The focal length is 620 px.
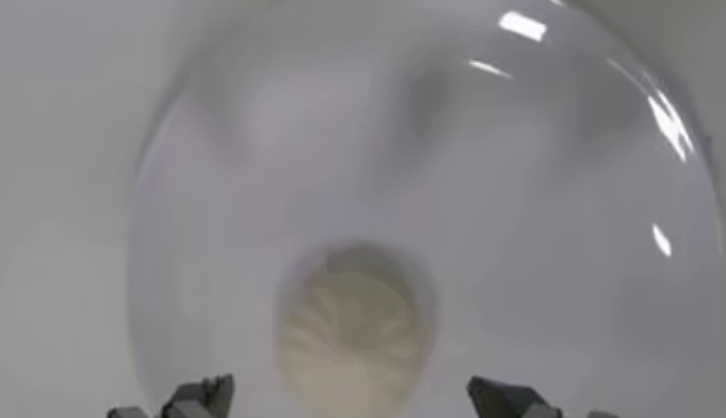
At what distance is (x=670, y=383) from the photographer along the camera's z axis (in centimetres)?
35.2

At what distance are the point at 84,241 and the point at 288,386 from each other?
13.7cm

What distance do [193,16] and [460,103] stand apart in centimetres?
15.1

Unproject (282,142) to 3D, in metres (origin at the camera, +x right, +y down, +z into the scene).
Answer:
(-0.043, -0.035, 0.327)

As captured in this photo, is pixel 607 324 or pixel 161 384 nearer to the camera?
pixel 161 384

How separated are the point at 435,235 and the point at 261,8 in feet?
0.509

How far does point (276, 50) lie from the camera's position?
31.7 cm

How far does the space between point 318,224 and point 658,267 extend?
7.39 inches

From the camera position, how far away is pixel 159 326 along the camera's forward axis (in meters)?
0.311

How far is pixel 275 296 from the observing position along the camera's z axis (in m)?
0.332

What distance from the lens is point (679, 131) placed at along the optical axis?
13.30 inches

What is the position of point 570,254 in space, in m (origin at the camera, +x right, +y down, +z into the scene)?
(0.114, 0.026, 0.349)

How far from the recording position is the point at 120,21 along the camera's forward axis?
33.1 centimetres

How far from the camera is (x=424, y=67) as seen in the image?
33.4 cm

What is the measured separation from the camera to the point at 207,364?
1.054 feet

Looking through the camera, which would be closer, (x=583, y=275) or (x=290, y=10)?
(x=290, y=10)

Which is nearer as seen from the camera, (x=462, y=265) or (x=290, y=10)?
(x=290, y=10)

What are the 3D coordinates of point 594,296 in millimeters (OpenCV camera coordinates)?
(128, 49, 350)

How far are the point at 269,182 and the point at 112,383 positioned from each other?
0.141 meters

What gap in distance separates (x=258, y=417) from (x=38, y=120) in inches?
7.85

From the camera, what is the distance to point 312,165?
0.332 m
